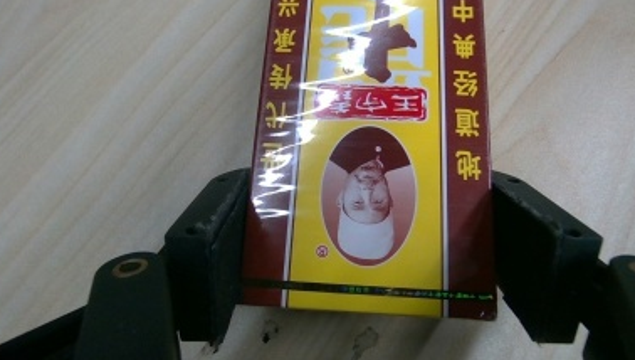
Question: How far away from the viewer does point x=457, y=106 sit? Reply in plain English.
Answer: 3.3 inches or so.

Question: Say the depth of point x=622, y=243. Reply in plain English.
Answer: Maybe 4.0 inches.

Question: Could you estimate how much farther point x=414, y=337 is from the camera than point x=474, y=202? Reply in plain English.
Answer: Roughly 0.9 inches farther from the camera.

